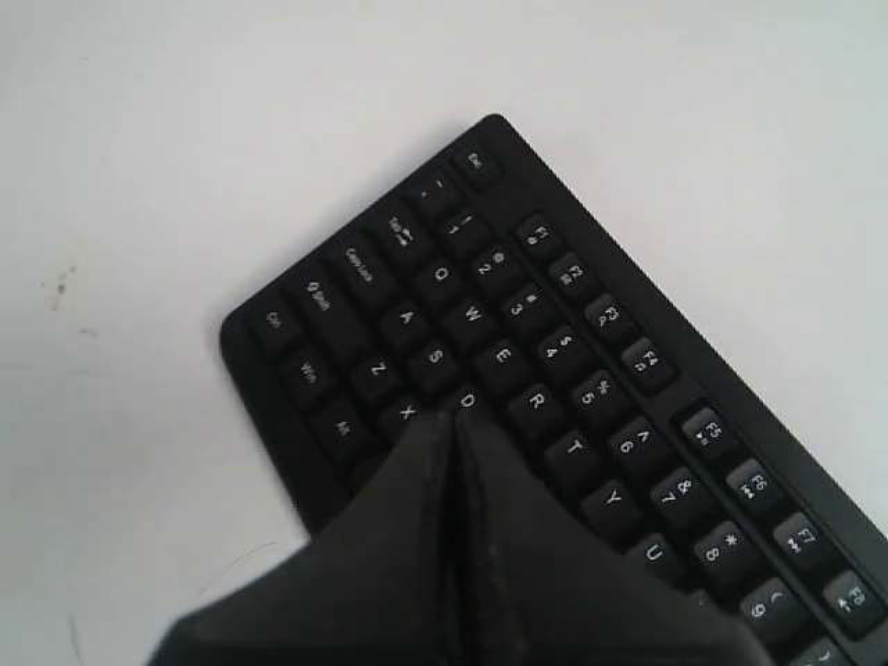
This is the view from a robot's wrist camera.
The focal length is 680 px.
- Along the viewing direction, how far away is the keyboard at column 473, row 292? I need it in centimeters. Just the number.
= 24.2
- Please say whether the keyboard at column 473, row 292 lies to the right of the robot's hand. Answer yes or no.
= yes
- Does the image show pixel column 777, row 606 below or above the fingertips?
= below
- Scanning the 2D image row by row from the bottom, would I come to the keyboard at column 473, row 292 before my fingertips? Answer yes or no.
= no
